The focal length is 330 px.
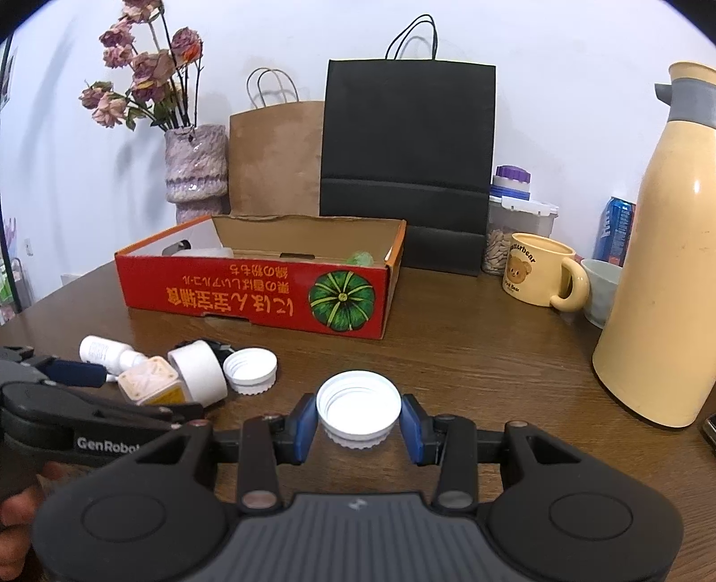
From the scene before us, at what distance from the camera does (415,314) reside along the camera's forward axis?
0.36 meters

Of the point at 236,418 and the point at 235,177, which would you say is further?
the point at 235,177

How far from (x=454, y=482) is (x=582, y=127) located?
0.64 m

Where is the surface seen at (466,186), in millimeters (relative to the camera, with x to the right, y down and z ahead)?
(151, -193, 426)

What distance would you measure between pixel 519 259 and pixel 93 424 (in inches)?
17.56

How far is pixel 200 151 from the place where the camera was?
501 mm

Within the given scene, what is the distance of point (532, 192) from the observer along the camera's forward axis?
0.50 metres

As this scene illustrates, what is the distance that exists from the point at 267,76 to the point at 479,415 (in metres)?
0.67

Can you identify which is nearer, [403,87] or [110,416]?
[110,416]

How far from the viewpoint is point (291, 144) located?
1.654 feet

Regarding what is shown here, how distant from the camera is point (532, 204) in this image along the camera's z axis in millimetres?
412

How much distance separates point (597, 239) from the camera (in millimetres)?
499

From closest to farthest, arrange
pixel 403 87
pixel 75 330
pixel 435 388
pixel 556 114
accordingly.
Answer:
pixel 435 388 < pixel 75 330 < pixel 403 87 < pixel 556 114

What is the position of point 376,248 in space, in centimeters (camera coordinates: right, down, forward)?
(2.6, -11.2, 48.9)

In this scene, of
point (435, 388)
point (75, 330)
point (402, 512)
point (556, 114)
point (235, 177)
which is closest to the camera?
point (402, 512)

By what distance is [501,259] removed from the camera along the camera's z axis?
47.1 centimetres

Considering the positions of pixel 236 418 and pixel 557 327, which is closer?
pixel 236 418

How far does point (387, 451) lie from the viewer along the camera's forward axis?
192 mm

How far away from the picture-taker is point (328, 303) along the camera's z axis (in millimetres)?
293

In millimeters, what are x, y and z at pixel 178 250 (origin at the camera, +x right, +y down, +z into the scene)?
(-264, -108, 430)

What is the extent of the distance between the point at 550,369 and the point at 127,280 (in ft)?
1.53

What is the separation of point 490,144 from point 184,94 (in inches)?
20.11

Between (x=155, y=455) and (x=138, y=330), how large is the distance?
0.30 meters
